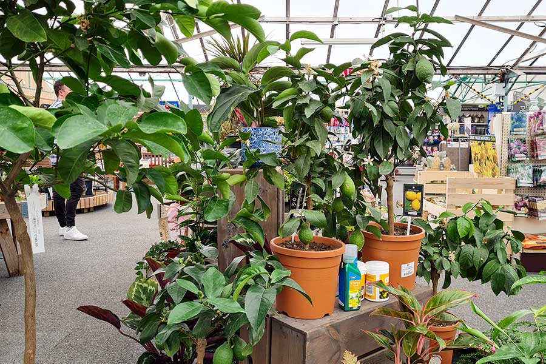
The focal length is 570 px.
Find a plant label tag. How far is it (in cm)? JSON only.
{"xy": [35, 219], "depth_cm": 165.4}
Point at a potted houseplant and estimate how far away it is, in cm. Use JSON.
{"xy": [397, 129], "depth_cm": 205.8}
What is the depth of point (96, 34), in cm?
128.1
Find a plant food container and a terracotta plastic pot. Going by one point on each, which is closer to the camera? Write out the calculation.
Plant food container: pixel (374, 276), depth ≈ 199.5 cm
Terracotta plastic pot: pixel (309, 278), depth ≈ 180.4 cm
Depths: 180.4 < 199.5
Closer to the camera: terracotta plastic pot
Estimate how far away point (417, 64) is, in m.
2.018
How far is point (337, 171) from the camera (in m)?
1.868
